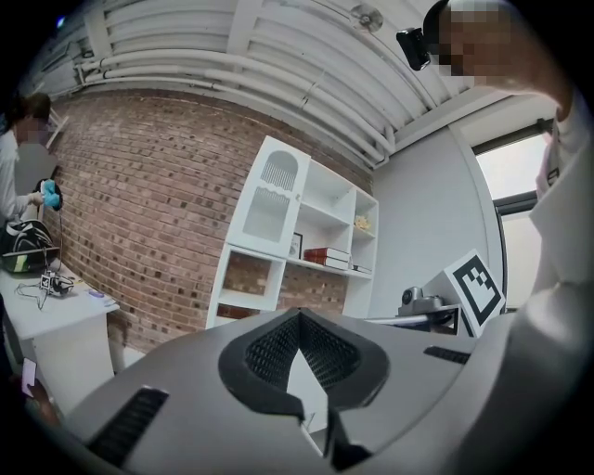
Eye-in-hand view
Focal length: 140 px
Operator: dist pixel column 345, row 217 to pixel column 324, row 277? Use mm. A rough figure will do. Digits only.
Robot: 515
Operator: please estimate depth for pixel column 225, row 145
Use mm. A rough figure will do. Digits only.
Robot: 900
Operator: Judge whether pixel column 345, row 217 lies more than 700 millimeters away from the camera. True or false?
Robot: True
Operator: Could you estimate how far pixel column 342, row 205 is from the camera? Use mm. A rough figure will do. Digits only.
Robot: 1028
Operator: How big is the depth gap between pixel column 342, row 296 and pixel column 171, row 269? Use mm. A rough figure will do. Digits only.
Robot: 496
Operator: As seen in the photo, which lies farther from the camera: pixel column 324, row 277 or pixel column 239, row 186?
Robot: pixel column 324, row 277
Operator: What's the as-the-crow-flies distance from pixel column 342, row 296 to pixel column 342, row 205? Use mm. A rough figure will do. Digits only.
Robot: 791
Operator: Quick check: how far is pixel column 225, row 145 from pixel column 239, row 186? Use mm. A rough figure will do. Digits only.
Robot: 391
